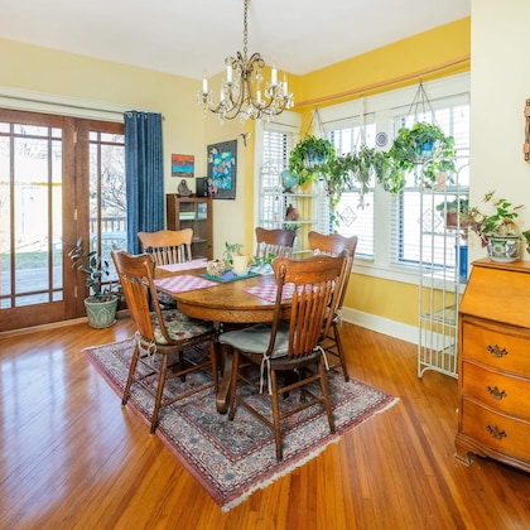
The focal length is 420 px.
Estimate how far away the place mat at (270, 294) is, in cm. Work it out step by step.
Edge pixels: (246, 291), (294, 288)
Actual span ≈ 29.4 cm
Apparent span = sqrt((294 - 246)^2 + (291 - 288)^2) = 48 px
Depth = focal length * actual span / apparent span = 420 * 29.4 / 48 = 257.2 cm
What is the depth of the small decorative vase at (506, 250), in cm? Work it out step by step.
Edge pixels: (486, 247), (521, 247)
Actual span ≈ 18.5 cm
Apparent span = 521 - 486 = 35 px
Depth = focal length * actual span / apparent span = 420 * 18.5 / 35 = 222.0 cm
